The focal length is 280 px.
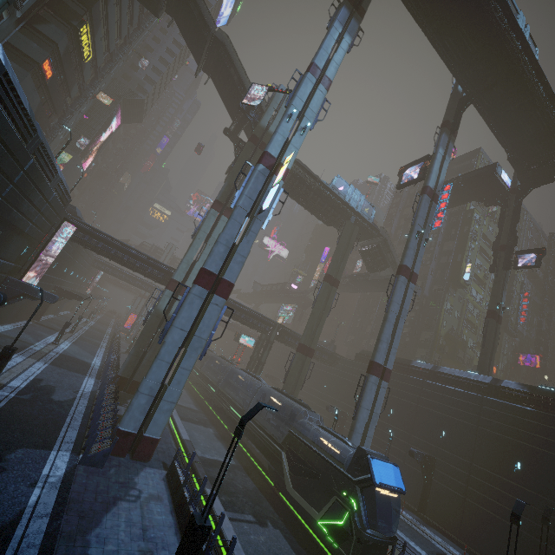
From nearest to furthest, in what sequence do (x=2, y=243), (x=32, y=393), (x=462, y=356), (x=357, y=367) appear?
(x=32, y=393) < (x=2, y=243) < (x=357, y=367) < (x=462, y=356)

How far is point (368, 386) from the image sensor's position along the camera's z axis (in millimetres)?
21766

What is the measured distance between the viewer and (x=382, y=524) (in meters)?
13.6

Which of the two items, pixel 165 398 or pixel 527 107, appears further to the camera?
pixel 527 107

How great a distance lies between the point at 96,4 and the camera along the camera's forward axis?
30.5m

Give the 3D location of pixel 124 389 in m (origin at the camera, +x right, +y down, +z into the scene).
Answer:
(-12.56, 9.21, 22.77)

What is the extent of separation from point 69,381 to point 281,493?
1715 centimetres

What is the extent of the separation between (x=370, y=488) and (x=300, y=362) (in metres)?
16.1

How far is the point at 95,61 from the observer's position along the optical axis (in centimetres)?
3684

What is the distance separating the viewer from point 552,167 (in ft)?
110

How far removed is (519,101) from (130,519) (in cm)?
4538

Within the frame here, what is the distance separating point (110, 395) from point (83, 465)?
805cm

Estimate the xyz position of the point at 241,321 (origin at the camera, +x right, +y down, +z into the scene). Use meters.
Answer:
(-4.77, 5.81, 36.81)

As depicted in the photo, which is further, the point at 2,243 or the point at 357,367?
the point at 357,367

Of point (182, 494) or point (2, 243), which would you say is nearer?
point (182, 494)

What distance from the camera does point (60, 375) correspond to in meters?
20.8

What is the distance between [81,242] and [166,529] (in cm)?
2773

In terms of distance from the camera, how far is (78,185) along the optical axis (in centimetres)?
7812

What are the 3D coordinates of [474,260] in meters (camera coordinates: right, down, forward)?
(37.24, -3.19, 52.38)

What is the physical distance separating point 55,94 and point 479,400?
56.6 metres

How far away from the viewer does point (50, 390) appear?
1747 cm

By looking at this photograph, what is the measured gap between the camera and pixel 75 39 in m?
30.9

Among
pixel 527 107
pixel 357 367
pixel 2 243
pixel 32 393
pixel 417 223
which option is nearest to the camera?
pixel 32 393
